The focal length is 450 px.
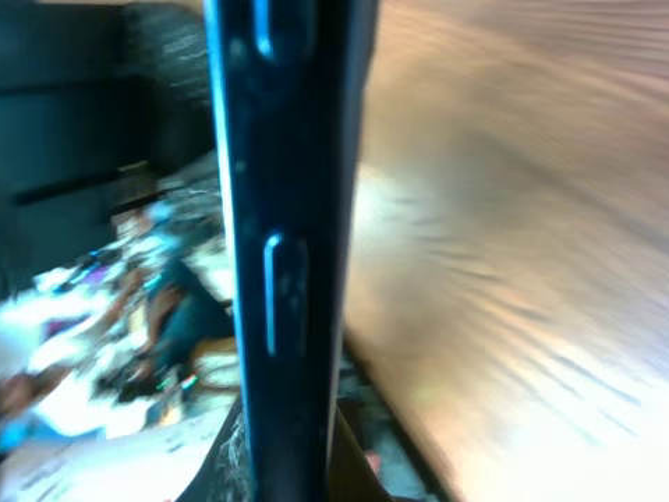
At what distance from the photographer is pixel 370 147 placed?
51.8 centimetres

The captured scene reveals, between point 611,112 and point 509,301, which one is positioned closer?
point 611,112

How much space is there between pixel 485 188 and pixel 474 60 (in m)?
0.108

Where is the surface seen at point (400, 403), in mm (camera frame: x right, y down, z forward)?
(69, 161, 481)

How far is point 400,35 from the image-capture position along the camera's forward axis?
1.521 feet

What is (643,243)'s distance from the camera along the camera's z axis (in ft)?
0.921

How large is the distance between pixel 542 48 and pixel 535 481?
318 millimetres

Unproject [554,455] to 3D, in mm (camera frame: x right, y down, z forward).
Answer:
(157, 147, 334)

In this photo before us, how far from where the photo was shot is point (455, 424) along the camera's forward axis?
417 millimetres

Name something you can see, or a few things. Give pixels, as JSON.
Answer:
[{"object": "phone", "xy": [285, 209]}]

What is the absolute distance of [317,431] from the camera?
0.216 feet

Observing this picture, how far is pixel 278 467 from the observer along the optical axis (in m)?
0.067

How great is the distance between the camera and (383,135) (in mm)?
494

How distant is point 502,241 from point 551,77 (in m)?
0.123

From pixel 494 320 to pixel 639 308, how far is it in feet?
0.357

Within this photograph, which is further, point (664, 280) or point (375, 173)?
point (375, 173)

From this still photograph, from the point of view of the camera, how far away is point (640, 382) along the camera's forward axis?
285 millimetres

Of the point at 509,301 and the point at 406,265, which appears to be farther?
the point at 406,265
